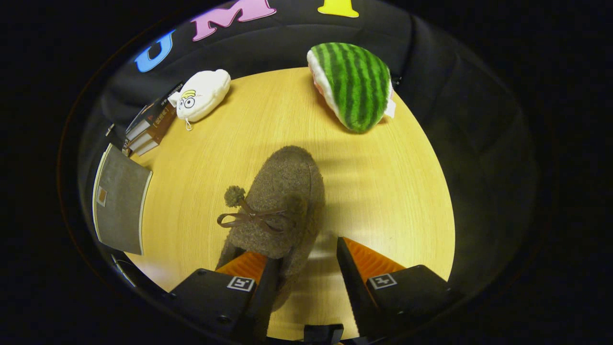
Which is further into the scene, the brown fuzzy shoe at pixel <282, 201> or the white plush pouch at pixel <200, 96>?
the white plush pouch
